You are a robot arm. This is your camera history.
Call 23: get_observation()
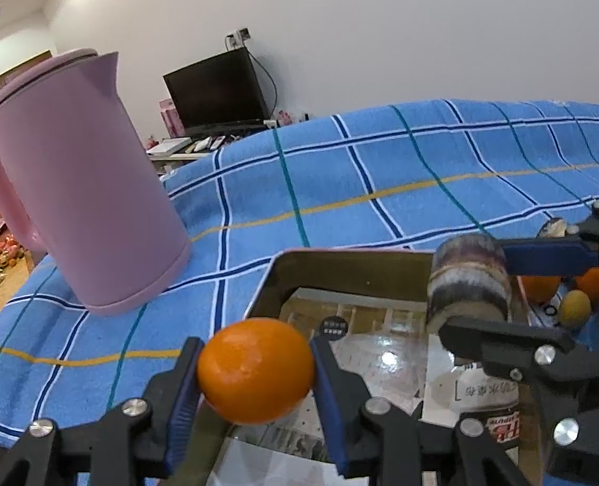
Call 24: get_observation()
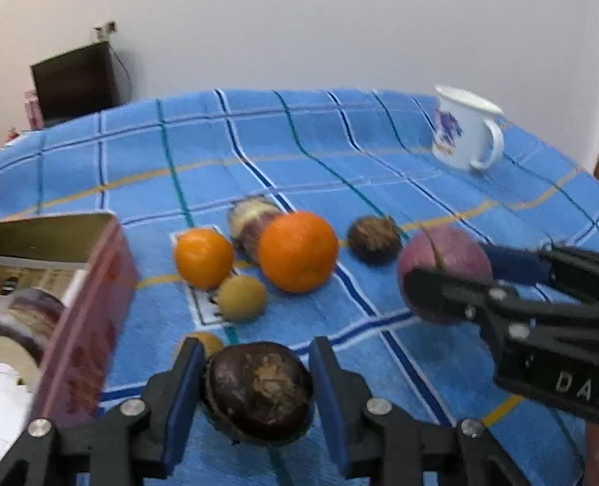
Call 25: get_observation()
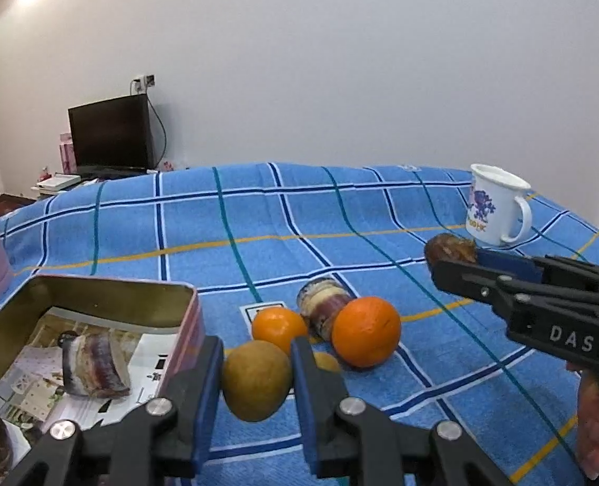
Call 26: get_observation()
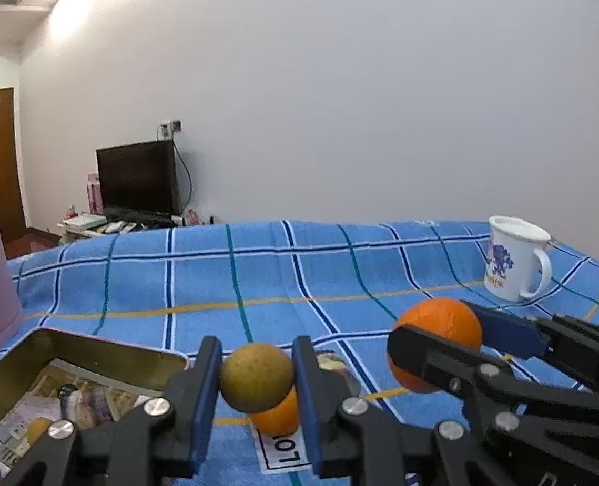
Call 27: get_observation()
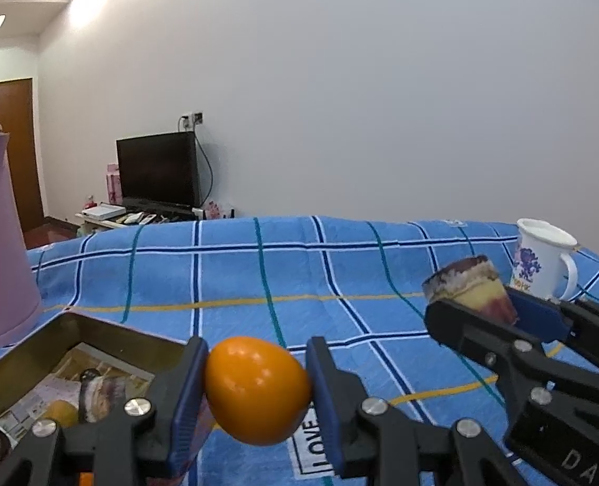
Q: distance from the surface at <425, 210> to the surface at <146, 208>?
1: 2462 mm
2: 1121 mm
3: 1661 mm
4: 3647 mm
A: 3
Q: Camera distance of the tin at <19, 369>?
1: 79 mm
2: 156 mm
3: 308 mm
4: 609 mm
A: 2
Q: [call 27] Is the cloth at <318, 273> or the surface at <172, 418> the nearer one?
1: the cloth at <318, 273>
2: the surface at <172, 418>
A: 2
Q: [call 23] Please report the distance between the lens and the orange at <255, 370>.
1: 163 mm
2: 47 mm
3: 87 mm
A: 3
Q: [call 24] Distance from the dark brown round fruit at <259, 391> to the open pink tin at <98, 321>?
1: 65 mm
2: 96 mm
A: 2
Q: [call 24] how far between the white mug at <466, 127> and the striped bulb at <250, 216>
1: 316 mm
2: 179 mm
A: 1
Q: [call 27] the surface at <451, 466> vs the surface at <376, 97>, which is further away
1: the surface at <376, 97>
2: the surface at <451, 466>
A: 1
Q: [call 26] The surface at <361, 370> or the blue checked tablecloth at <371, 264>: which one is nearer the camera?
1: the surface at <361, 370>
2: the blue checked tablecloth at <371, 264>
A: 1
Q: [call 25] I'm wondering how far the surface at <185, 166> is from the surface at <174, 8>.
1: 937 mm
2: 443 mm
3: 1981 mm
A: 1
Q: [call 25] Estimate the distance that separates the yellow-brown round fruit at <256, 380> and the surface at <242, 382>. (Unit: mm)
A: 5 mm
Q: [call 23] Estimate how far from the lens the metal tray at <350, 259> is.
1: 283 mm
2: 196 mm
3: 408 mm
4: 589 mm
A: 2
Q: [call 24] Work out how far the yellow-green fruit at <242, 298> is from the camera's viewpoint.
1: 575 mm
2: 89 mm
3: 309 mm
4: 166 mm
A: 4
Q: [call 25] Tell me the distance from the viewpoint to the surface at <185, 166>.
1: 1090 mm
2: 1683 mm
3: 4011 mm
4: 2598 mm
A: 2
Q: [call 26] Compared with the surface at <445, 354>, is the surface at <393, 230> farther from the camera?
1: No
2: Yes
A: 2
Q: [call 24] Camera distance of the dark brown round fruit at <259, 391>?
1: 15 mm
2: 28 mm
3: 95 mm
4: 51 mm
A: 3
